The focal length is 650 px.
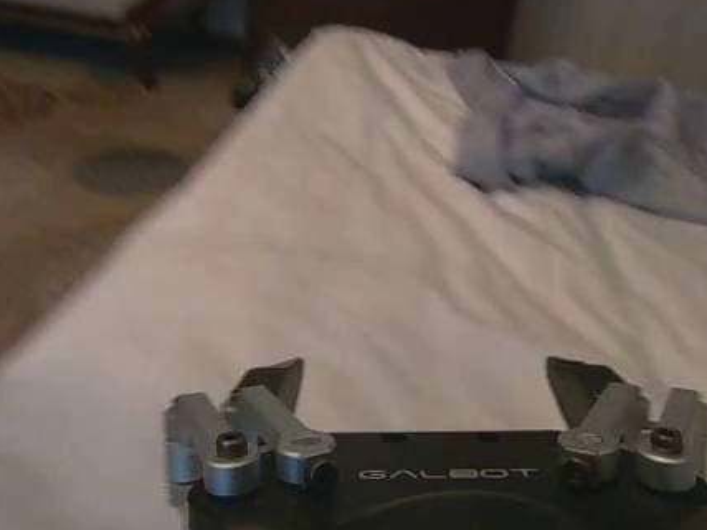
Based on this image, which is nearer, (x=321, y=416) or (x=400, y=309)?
(x=321, y=416)

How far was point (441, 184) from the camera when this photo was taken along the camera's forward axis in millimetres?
825

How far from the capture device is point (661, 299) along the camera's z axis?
64.6 centimetres

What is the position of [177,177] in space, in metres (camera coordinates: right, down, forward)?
(-0.565, -0.284, 2.123)

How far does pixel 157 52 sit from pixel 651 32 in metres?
2.435

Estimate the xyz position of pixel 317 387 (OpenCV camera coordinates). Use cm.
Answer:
(-2.5, 8.9, 48.8)

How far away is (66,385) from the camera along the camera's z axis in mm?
478

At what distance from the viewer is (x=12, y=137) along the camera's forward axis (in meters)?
2.234

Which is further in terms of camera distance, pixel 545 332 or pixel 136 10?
pixel 136 10

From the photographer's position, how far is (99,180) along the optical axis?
6.778ft

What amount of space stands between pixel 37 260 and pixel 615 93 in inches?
55.71

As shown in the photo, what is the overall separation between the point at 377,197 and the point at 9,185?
5.239 ft

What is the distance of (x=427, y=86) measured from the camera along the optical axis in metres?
1.180

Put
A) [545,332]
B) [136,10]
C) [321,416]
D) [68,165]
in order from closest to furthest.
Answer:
[321,416]
[545,332]
[68,165]
[136,10]

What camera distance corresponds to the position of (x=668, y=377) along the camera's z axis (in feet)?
1.790

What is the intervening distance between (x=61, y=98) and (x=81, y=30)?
33.0cm

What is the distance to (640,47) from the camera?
3068mm

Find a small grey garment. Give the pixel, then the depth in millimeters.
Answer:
[603, 136], 825 millimeters
